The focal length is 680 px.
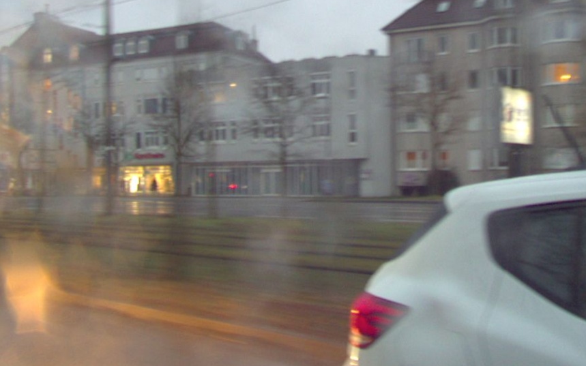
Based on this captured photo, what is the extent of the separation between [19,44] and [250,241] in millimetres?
74019

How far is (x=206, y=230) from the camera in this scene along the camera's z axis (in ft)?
61.9

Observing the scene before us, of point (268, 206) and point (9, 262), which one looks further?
point (9, 262)

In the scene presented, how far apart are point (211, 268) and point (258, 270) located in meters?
0.82

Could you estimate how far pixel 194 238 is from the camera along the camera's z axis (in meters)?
16.0

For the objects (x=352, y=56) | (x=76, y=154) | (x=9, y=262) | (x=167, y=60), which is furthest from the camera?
(x=76, y=154)

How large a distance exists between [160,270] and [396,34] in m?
45.9

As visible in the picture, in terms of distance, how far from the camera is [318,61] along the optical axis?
2142 inches

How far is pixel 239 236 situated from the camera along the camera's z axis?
1654 centimetres

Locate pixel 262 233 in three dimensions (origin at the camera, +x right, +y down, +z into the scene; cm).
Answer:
(-76, 126, 1763)

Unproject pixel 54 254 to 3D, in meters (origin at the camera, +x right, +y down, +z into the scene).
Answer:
(-4.47, 1.31, 13.00)

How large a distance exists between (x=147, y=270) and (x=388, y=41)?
150ft

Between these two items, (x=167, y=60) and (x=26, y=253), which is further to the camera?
(x=167, y=60)

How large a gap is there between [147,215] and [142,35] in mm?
52777

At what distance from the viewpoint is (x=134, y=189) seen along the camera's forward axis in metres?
70.8

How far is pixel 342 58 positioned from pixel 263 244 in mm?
40737

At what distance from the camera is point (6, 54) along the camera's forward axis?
254 ft

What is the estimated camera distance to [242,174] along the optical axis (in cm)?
5855

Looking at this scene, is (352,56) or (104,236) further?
(352,56)

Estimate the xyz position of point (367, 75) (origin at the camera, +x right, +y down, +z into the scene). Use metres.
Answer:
(5.88, -8.24, 53.10)

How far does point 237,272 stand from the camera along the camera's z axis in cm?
954

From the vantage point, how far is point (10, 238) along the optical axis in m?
17.0

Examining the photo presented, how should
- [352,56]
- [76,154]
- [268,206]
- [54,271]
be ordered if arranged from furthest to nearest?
[76,154] > [352,56] > [54,271] > [268,206]
